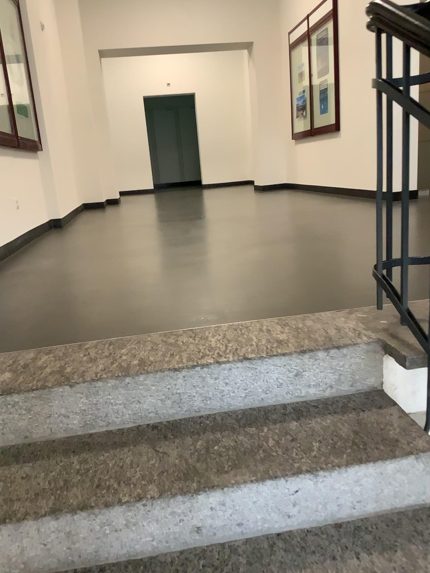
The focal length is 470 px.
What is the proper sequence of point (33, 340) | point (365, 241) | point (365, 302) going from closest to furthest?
point (33, 340)
point (365, 302)
point (365, 241)

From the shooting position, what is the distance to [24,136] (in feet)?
13.0

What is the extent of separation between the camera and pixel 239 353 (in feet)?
4.58

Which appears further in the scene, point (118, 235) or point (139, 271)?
point (118, 235)

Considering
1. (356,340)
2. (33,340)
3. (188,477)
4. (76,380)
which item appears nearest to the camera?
(188,477)

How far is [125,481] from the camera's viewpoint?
111 centimetres

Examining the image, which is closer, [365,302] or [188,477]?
[188,477]

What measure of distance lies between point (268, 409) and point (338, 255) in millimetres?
1416

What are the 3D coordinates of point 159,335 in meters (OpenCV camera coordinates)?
(-0.18, 0.18, 1.55)

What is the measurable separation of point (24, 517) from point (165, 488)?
0.31m

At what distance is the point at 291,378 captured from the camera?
4.55 ft

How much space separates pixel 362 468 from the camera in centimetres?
113

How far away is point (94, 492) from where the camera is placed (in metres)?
1.08

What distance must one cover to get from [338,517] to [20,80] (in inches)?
158

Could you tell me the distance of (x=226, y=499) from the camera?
1105 millimetres

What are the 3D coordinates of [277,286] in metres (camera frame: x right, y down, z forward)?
(0.28, 0.03, 2.06)

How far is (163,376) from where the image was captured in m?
1.34

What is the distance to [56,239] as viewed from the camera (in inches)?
164

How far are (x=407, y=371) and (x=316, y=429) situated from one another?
1.15ft

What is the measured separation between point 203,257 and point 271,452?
1.77 m

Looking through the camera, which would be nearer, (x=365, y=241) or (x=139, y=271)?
(x=139, y=271)

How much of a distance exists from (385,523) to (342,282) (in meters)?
1.10

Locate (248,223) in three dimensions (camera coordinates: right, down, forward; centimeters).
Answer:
(30, -48, 406)
